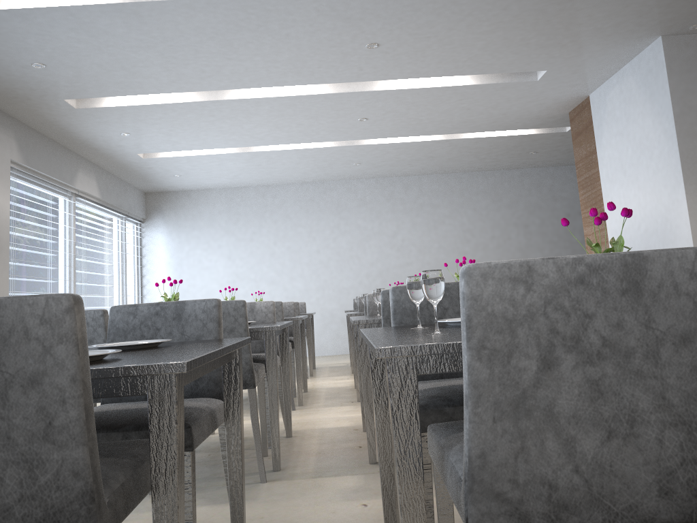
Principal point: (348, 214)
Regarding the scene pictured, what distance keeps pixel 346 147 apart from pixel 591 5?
3.55 metres

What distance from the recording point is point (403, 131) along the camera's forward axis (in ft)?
21.3

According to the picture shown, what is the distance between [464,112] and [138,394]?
5.28 m

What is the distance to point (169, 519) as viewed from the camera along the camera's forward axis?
40.9 inches

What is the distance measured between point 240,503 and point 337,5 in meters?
2.87

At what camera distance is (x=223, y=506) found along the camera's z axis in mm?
2238

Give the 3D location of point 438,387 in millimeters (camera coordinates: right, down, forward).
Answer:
(251, 487, 1688)

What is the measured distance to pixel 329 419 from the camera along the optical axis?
148 inches

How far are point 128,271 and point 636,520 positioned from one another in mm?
8243

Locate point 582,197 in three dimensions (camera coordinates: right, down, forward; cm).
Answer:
(235, -16, 603)

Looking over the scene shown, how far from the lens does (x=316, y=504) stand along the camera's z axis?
2.18 m

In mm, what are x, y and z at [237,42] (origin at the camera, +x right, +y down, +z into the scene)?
(-752, -1158, 4065)

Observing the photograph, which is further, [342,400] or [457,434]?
[342,400]

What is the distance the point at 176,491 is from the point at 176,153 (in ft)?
20.3

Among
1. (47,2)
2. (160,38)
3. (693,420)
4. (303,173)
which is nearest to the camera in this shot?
(693,420)

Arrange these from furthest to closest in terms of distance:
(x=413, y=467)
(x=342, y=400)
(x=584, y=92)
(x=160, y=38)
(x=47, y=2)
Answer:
(x=584, y=92) > (x=342, y=400) > (x=160, y=38) > (x=47, y=2) > (x=413, y=467)

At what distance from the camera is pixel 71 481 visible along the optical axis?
0.90m

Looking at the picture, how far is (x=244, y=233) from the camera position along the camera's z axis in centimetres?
872

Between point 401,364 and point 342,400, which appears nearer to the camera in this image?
point 401,364

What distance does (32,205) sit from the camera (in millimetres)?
5771

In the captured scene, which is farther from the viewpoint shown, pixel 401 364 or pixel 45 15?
pixel 45 15

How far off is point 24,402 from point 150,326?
1.07 meters

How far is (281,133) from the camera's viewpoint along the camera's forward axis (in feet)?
20.6
